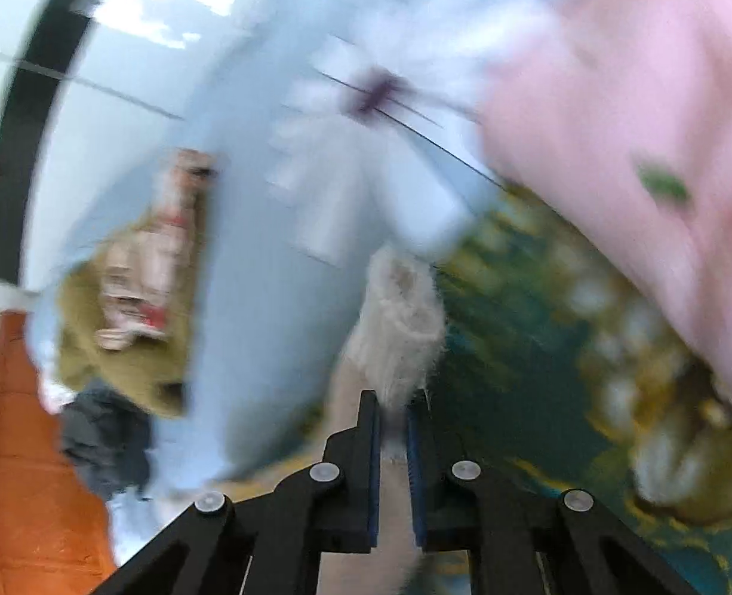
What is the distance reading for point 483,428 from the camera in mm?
145

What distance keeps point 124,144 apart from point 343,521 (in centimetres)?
142.3

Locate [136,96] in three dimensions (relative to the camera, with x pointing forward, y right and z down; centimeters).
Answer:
(88.6, -74.8, -64.8)

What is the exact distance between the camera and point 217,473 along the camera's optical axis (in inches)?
10.68

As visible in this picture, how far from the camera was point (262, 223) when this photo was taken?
0.258 m

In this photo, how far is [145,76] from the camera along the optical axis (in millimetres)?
845

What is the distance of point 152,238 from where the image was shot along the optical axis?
1.086 ft

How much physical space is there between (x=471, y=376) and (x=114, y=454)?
0.522 m

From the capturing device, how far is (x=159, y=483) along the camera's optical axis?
0.388m

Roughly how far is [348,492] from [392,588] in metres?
0.084

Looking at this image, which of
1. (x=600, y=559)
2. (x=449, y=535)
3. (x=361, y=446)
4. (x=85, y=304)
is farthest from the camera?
(x=85, y=304)

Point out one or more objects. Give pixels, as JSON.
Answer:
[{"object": "pink blanket", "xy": [687, 104]}]

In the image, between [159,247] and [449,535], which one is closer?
[449,535]

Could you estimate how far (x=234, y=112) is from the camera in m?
0.372

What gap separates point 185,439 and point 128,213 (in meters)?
0.681

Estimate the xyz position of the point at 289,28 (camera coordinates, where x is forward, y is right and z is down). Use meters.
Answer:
(0.330, -0.091, -0.305)

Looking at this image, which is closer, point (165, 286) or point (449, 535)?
point (449, 535)

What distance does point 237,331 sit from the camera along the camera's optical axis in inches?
10.29
